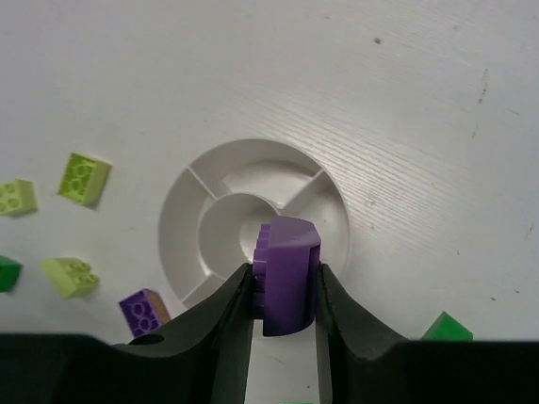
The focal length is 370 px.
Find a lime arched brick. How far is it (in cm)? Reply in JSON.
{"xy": [85, 176], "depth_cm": 37.3}
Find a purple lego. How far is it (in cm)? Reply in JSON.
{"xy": [143, 308], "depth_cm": 35.8}
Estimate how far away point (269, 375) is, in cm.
36.2
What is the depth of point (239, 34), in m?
0.373
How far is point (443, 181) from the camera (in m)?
0.344
